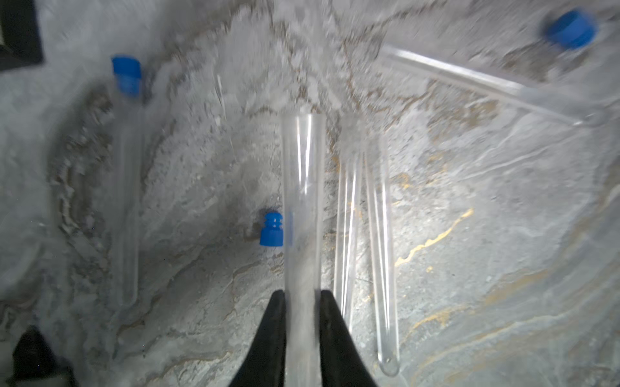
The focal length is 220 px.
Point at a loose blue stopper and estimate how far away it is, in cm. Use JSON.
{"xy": [272, 230], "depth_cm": 14.6}
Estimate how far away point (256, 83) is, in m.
0.15
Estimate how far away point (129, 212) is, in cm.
15.8
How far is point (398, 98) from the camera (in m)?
0.15
